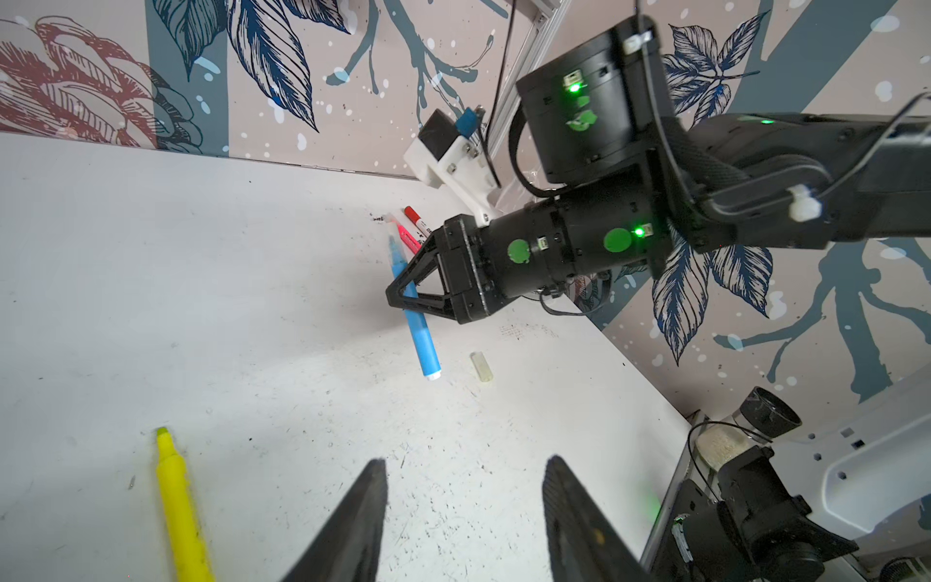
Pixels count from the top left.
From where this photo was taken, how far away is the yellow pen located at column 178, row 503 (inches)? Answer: 8.3
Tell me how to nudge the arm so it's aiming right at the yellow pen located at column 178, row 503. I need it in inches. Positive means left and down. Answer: [7.2, 4.9]
